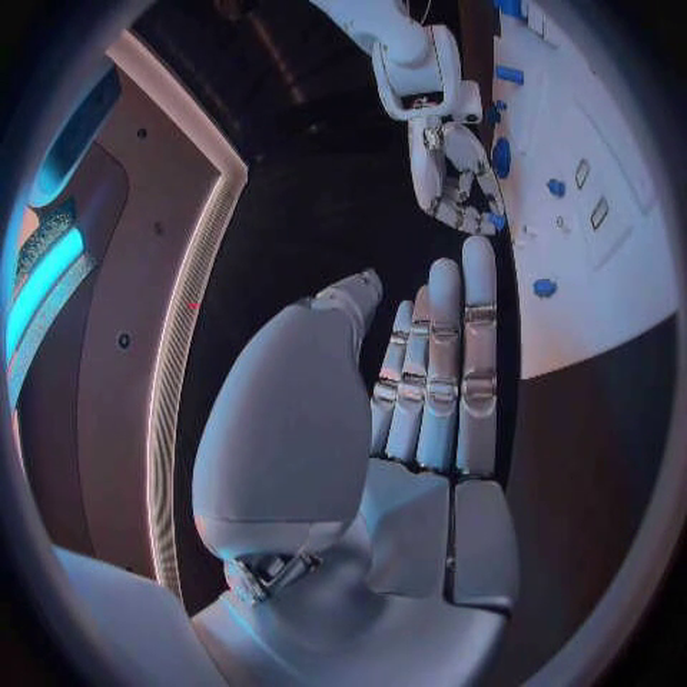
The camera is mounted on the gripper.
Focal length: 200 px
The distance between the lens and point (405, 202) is 748 mm.
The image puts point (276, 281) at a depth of 899 mm.
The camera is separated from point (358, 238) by 790 mm.
